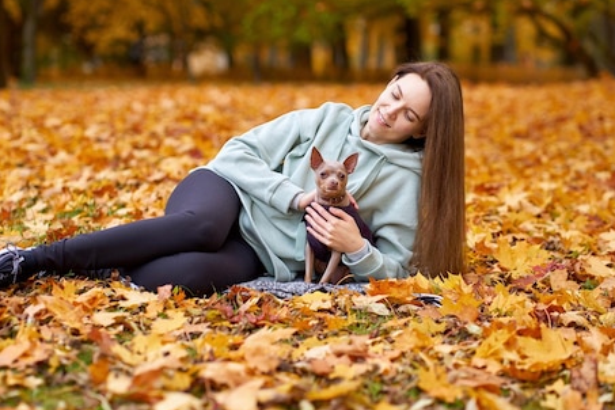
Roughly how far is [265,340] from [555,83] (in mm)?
19781

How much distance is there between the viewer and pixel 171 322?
324 cm

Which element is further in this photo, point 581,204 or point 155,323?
point 581,204

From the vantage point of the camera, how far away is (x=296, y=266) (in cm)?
417

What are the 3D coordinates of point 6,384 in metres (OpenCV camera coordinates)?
(-0.92, 0.55, 2.72)

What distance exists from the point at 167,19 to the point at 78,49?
11.5 feet

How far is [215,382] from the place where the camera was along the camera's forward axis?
8.93ft

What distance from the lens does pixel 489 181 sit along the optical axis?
7.04m

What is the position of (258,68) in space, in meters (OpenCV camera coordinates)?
(-1.52, -4.23, 27.78)

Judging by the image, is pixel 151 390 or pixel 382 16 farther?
pixel 382 16

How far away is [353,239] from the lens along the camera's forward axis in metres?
3.79

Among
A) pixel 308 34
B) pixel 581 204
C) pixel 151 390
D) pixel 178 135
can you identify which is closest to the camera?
pixel 151 390

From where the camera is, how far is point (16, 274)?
359cm

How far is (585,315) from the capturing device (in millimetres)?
3686

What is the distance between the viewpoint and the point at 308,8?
86.3ft

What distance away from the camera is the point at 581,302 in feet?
12.6

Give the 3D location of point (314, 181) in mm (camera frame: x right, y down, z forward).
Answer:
(32, -111, 4188)

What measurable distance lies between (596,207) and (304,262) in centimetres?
273

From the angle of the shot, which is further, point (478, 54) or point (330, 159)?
point (478, 54)

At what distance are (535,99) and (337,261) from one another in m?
11.1

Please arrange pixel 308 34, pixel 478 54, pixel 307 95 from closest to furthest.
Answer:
1. pixel 307 95
2. pixel 308 34
3. pixel 478 54

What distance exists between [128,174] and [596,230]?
3.27 meters

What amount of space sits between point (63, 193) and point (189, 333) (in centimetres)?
290
